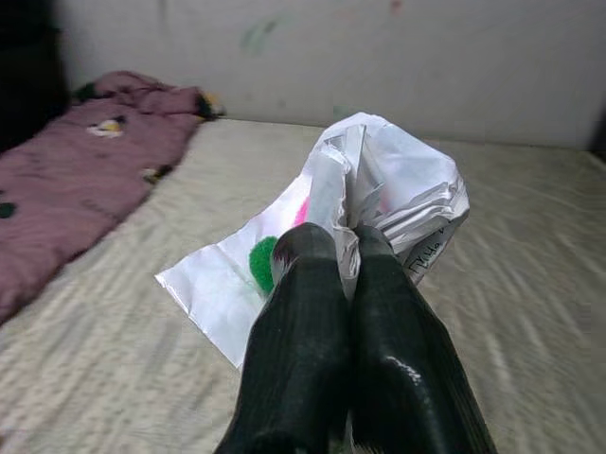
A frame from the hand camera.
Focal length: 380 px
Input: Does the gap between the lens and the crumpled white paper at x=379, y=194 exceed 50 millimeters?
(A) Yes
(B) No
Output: A
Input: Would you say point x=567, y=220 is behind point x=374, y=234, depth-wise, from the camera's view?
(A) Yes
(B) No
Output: A
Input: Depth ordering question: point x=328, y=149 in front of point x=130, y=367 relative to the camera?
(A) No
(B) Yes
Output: B
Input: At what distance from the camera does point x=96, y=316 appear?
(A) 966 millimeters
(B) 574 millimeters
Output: B
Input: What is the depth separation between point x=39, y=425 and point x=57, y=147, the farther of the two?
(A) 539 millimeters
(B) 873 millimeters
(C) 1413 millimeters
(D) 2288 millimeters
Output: A
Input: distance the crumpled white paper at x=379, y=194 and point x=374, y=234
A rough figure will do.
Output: 22 millimeters
